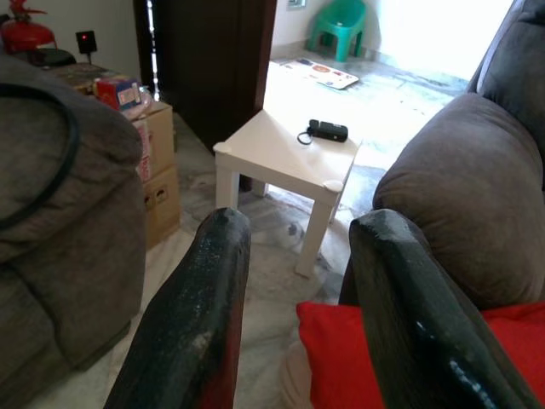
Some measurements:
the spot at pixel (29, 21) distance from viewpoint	113.4 centimeters
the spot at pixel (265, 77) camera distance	104.2 centimeters
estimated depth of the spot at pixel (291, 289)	98.9 centimeters
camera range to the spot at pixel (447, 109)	81.6 centimeters
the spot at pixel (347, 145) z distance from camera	99.3 centimeters
